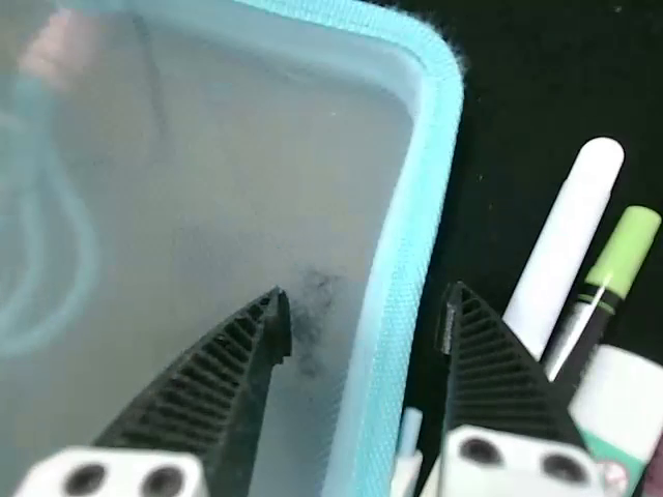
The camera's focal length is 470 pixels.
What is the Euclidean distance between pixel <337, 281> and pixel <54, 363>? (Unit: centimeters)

9.7cm.

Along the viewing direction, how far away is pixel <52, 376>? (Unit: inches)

6.1in.

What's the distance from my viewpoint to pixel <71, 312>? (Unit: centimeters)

15.7cm.

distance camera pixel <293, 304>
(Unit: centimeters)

15.3cm.

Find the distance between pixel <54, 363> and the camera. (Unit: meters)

0.155m.

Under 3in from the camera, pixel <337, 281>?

No.

